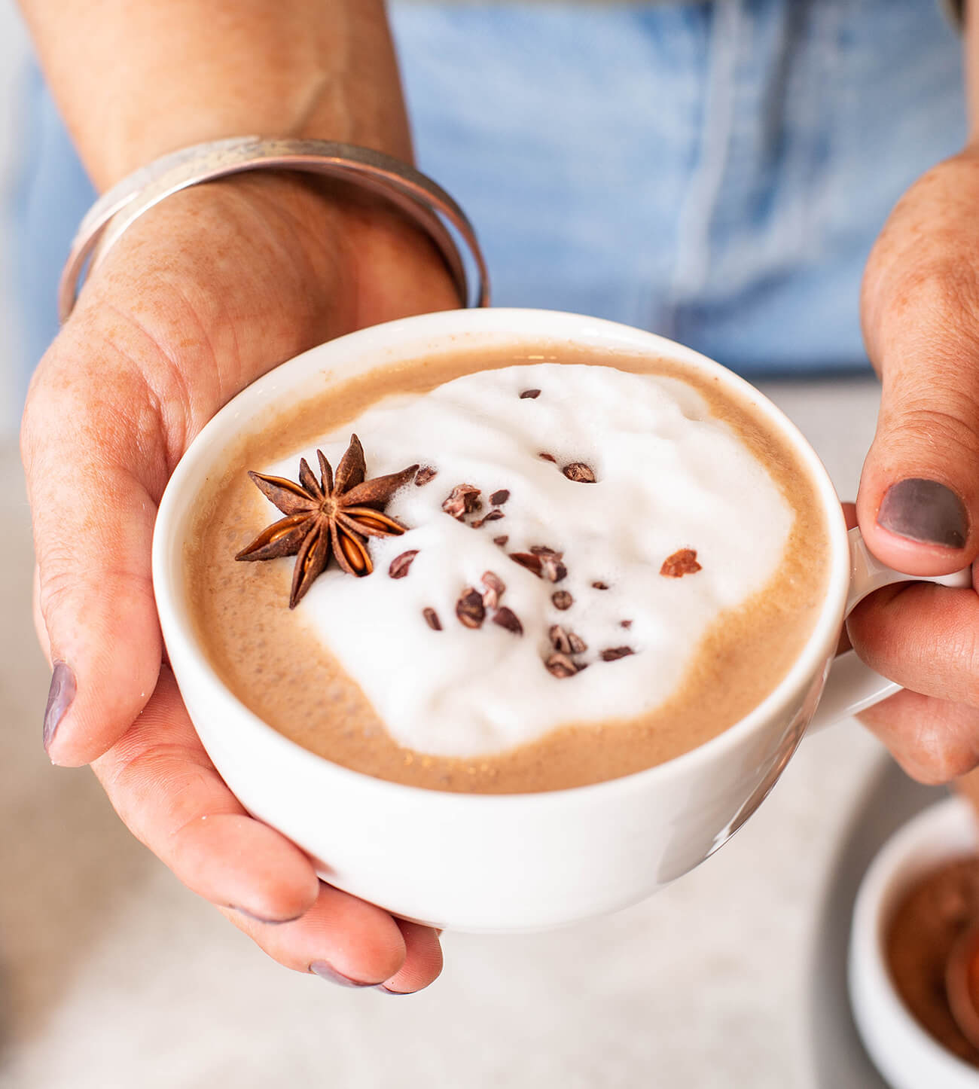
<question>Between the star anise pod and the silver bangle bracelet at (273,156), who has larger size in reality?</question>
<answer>the silver bangle bracelet</answer>
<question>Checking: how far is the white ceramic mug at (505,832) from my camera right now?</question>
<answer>21.1 centimeters</answer>
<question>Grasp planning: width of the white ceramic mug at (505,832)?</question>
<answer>8.9 centimeters</answer>
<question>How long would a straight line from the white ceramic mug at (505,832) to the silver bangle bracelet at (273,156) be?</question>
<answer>15.8 centimeters</answer>
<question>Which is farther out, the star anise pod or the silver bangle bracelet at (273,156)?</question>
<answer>the silver bangle bracelet</answer>
